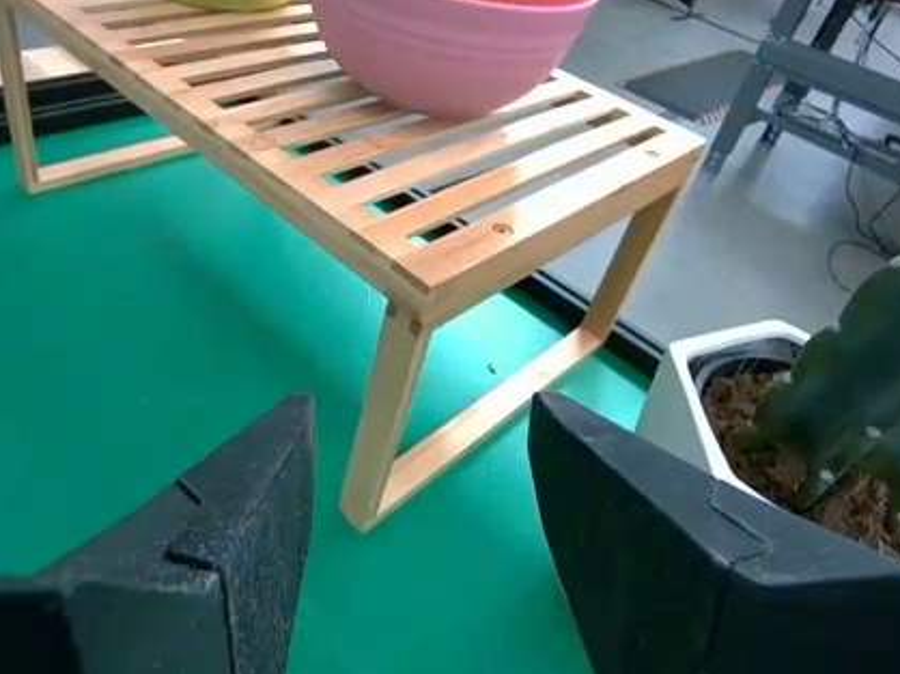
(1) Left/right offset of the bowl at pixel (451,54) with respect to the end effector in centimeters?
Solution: 2.5 right
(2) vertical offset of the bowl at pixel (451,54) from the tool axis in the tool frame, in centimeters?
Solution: 5.4 up
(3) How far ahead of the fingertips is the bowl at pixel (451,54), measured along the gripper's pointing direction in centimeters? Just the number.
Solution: 26.3
